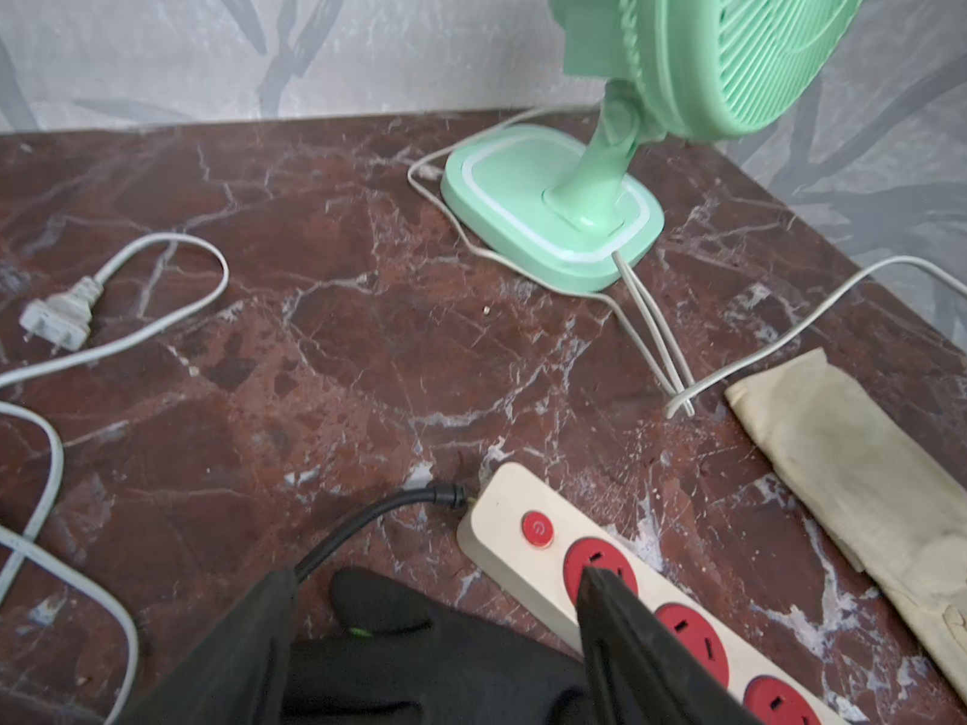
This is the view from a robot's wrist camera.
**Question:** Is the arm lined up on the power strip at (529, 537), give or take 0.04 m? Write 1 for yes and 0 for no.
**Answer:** 0

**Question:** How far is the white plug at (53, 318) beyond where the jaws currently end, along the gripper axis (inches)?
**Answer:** 5.9 in

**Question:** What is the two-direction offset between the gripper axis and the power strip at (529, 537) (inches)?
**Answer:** 1.8 in right; 2.9 in down

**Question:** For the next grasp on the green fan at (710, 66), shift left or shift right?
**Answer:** right

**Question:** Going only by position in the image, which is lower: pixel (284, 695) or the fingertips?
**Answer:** pixel (284, 695)

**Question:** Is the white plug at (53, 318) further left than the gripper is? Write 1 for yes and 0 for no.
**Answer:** 1

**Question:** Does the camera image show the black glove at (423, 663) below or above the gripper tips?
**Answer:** below

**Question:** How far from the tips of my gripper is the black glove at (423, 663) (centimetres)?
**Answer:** 10.6 cm

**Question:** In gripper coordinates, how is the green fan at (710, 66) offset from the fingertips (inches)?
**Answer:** 5.3 in right; 4.7 in up; 7.0 in forward

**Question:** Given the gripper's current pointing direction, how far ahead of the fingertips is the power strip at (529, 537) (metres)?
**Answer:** 0.078 m

